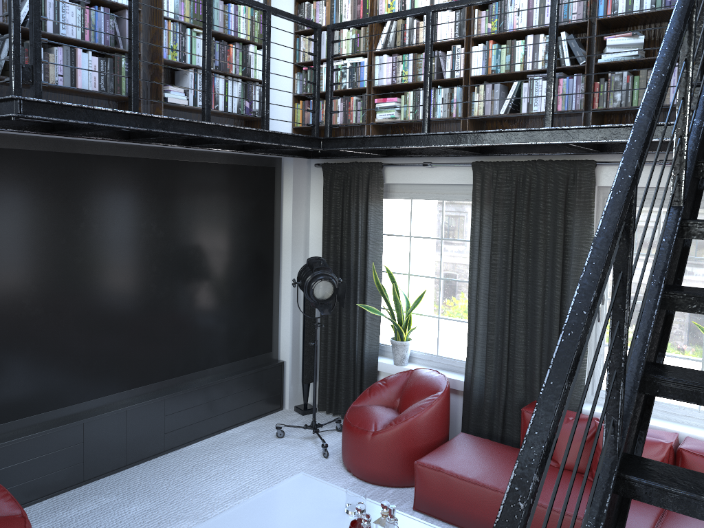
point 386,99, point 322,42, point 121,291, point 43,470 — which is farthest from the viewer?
point 322,42

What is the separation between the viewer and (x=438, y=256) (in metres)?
5.27

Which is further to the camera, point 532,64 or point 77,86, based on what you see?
point 532,64

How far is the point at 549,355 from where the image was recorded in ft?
14.5

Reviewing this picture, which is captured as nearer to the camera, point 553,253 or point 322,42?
point 553,253

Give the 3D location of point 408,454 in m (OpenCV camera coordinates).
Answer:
(0.40, 1.54, 4.35)

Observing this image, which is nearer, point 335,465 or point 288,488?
point 288,488

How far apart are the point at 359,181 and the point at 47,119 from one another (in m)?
2.94

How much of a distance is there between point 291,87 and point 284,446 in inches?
125

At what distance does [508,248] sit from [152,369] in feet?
9.55

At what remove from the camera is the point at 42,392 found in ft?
13.5

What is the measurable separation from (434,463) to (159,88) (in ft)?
10.4

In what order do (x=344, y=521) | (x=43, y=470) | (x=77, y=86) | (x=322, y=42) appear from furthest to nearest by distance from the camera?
(x=322, y=42)
(x=43, y=470)
(x=77, y=86)
(x=344, y=521)

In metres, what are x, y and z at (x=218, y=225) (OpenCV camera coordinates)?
(-1.14, -0.12, 5.21)

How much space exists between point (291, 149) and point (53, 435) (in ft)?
8.66

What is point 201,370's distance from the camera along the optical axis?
17.0 feet

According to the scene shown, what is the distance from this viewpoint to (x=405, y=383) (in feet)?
16.4

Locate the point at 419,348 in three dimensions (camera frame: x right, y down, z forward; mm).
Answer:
(604, 969, 5432)

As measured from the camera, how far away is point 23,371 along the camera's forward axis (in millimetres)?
3998

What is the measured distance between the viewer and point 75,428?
13.9 ft

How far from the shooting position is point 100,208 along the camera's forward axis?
4345 mm

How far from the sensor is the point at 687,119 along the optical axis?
1648mm

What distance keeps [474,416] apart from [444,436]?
41 cm
